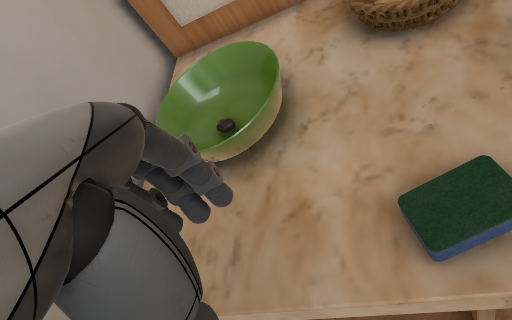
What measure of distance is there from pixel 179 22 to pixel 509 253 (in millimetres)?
689

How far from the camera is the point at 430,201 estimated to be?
33.4cm

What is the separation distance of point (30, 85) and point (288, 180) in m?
0.387

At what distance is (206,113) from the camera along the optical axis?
2.014 feet

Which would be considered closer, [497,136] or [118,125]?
[118,125]

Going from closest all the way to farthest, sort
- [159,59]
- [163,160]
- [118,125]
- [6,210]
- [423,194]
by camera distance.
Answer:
[6,210]
[118,125]
[163,160]
[423,194]
[159,59]

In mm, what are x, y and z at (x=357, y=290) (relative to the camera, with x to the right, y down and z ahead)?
(102, 132, 353)

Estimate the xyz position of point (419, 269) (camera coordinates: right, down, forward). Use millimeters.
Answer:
(157, 105, 336)

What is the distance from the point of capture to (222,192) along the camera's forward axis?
0.683 feet

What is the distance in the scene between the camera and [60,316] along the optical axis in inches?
17.88

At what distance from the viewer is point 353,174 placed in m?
0.427

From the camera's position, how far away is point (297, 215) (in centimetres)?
43.3

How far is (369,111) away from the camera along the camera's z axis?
1.530 ft

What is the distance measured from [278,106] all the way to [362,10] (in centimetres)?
18.9

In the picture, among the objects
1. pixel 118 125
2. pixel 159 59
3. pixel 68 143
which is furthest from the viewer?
pixel 159 59

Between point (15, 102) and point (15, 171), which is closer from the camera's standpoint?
point (15, 171)

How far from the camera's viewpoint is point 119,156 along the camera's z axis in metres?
0.102

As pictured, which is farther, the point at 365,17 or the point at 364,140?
the point at 365,17

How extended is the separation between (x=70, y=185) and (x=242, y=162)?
0.452 m

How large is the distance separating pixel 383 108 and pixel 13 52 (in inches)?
20.07

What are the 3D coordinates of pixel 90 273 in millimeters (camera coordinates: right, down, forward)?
(-36, 25, 76)

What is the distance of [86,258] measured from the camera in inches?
3.03

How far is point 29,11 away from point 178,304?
23.46 inches
